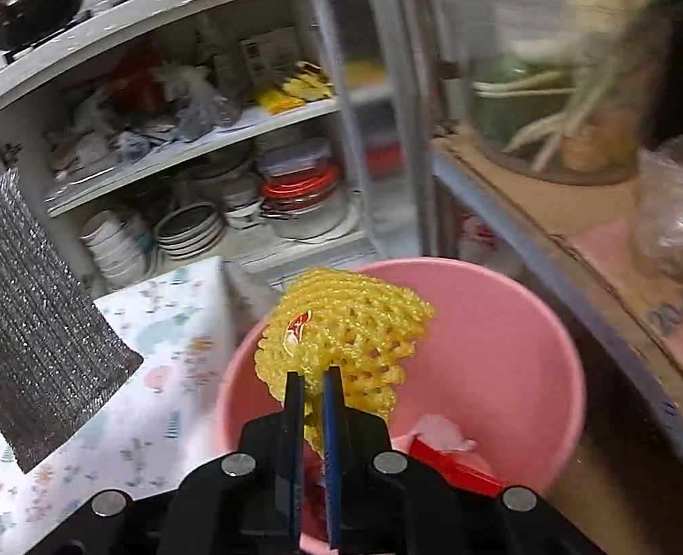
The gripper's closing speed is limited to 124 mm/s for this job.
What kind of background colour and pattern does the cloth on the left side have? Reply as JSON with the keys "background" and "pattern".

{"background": "white", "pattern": "small colourful printed motifs"}

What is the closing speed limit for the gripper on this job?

The closing speed limit is 124 mm/s.

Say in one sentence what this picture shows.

A black two-fingered gripper holds a yellow foam net over a pink bin, with cluttered shelves behind it.

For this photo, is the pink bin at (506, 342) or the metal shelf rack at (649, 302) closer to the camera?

metal shelf rack

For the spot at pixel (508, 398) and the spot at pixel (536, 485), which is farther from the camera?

spot at pixel (508, 398)

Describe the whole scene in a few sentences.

The view looks down past a gripper into a round pink bin with some red material inside, while the gripper holds a yellow mesh of foam. Behind it are shelves packed with bowls, containers and plastic bags, and a patterned cloth lies to the left. On the right, a brown surface holds a large clear container with what looks like vegetables in it.

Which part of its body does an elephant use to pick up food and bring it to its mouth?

An elephant uses its trunk.

